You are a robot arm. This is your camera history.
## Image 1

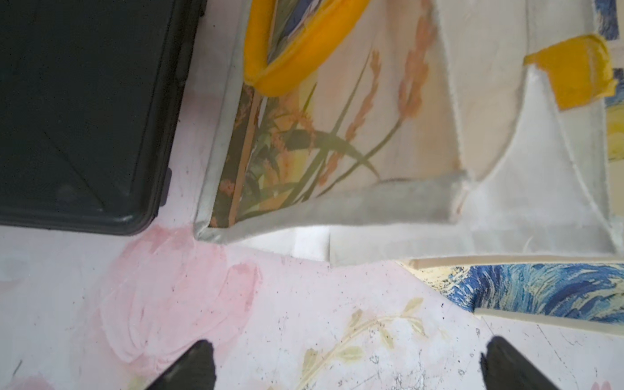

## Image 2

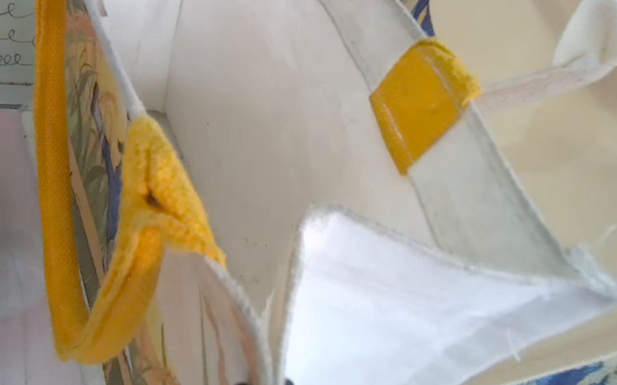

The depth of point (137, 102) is 97 mm.
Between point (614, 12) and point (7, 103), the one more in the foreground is point (614, 12).
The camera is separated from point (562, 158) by 208 mm.
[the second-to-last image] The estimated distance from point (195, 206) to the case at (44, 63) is 124 mm.
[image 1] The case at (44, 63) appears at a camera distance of 189 mm.
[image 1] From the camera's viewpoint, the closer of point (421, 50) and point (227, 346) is point (421, 50).
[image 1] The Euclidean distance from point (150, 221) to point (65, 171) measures 53 mm.
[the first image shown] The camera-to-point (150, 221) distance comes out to 222 mm.
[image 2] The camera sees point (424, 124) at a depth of 164 mm.
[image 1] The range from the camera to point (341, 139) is 116 mm.
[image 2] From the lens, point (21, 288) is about 271 mm away.
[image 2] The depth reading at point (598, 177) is 192 mm.
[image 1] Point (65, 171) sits 186 mm from the camera.
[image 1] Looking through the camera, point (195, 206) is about 268 mm away.
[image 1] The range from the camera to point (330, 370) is 287 mm.
